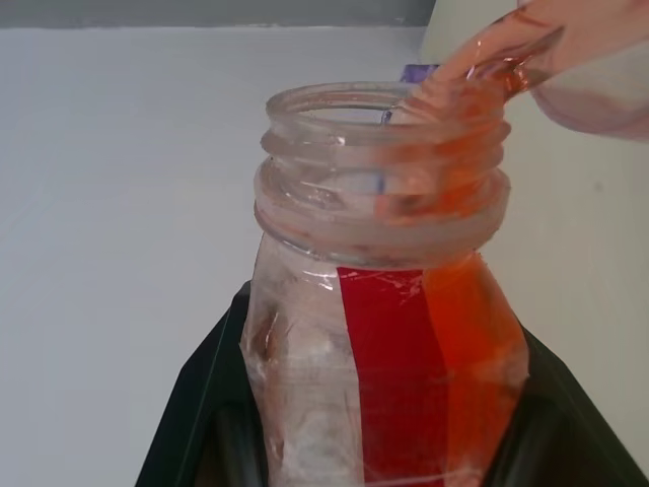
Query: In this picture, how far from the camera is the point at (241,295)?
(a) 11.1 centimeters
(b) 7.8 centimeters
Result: (b) 7.8 centimeters
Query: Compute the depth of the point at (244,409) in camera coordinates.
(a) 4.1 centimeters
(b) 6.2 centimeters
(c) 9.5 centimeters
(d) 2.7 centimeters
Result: (b) 6.2 centimeters
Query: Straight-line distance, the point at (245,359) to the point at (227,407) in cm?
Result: 1.0 centimeters
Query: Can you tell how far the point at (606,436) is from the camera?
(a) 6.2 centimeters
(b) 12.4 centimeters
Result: (a) 6.2 centimeters
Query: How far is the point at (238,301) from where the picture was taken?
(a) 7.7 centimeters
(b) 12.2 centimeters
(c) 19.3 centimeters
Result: (a) 7.7 centimeters
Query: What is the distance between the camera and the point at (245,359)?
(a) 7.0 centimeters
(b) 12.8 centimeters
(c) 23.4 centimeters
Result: (a) 7.0 centimeters
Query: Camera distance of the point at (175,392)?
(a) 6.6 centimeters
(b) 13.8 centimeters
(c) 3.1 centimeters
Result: (a) 6.6 centimeters
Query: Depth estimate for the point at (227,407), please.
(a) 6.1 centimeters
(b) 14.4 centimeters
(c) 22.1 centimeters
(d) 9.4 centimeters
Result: (a) 6.1 centimeters
